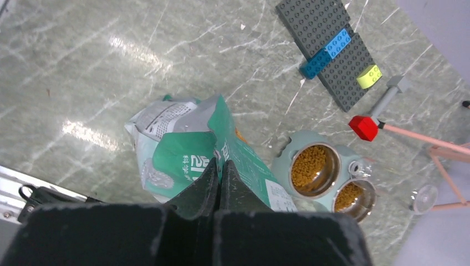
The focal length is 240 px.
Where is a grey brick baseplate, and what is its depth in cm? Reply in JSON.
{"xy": [338, 75], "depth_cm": 53.3}
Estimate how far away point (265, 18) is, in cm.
48.2
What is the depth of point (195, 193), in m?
0.090
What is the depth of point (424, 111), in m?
0.662
